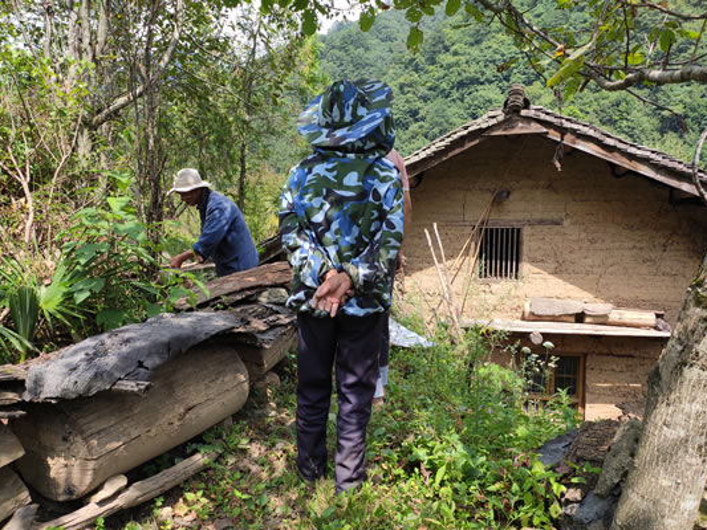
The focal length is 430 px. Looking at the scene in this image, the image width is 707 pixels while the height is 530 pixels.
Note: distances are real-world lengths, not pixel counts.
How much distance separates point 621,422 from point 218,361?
8.33ft

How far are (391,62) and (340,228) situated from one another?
7906 cm

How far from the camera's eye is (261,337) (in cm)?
334

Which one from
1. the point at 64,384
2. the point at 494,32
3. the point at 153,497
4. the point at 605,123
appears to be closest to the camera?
the point at 64,384

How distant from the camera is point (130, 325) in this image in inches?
105

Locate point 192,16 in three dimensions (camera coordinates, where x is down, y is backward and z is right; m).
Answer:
(-5.19, -9.01, -3.36)

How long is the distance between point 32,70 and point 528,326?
8.07m

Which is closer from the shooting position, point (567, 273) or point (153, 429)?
point (153, 429)

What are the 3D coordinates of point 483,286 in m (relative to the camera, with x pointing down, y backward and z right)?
(0.44, -8.80, 2.62)

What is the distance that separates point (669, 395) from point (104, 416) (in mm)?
2588

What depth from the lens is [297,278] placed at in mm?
2300

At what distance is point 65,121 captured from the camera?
3982 mm

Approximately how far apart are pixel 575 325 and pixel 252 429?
269 inches

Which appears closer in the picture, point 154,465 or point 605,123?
point 154,465

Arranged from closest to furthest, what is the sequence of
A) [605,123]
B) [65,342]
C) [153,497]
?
1. [153,497]
2. [65,342]
3. [605,123]

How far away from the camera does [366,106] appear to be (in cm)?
230

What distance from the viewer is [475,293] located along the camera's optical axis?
8.75 m

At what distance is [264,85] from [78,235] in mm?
11025

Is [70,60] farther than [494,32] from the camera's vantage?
No

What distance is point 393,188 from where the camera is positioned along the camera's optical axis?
2.29 metres

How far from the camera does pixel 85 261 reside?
8.53ft

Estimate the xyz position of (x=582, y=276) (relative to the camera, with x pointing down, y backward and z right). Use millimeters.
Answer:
(213, -8247, 4319)

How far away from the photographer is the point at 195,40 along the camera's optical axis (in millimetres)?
8953
